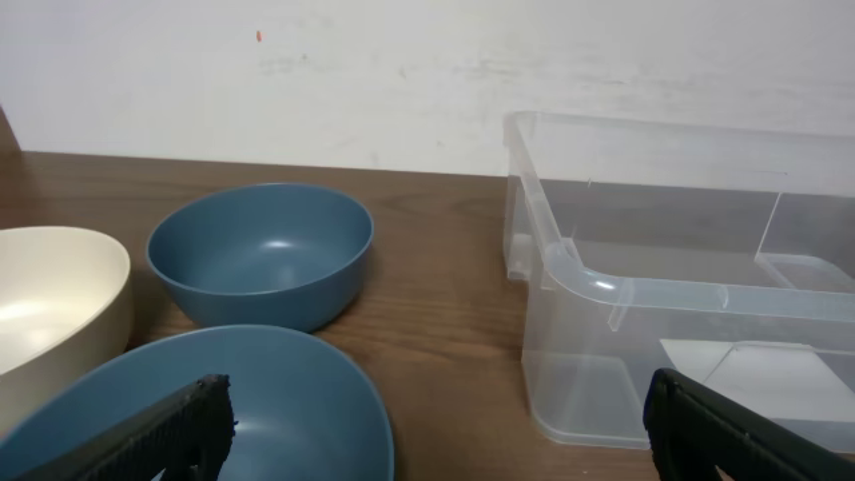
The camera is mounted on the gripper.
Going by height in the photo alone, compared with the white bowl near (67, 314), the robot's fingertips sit lower.
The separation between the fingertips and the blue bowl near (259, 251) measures 34.6 centimetres.
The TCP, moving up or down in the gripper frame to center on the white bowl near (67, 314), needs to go 12.6 centimetres down.
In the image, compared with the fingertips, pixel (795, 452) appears lower.
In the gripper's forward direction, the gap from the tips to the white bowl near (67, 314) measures 20.3 centimetres.
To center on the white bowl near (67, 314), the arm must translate left.
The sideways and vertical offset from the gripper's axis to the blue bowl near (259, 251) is 15.9 centimetres left and 11.3 centimetres down.
